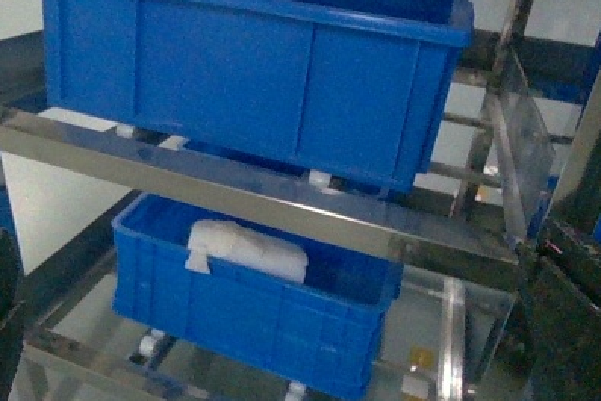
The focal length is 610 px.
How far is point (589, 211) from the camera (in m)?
0.48
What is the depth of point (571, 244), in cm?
9.0
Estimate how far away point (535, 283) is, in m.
0.10
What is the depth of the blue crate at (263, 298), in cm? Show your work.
True span ≈ 39.7 cm
Edges: (119, 255), (380, 334)
Apparent span = sqrt((380 - 119)^2 + (334 - 255)^2) = 273 px
Distance from the camera = focal length * true span / apparent span = 610 * 39.7 / 273 = 88.7 cm
